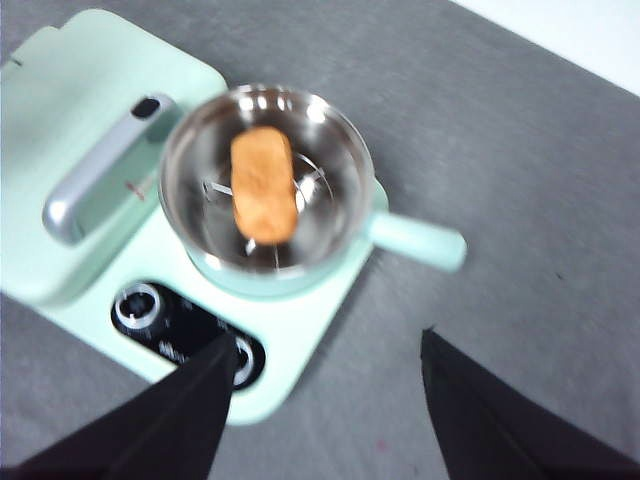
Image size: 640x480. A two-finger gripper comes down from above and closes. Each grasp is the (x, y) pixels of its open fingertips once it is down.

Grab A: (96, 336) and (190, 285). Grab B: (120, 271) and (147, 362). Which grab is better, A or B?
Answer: B

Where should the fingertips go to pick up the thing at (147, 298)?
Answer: [[105, 282], [185, 338]]

